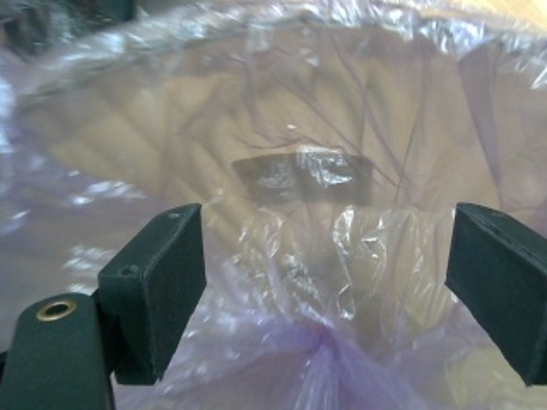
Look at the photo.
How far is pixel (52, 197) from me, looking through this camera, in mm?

233 millimeters

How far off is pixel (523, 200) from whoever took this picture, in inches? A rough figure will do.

12 inches

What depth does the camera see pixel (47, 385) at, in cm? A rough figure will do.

5 centimeters

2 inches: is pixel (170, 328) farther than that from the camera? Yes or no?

yes

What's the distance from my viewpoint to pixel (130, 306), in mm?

67 millimeters

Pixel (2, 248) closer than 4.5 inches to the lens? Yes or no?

no

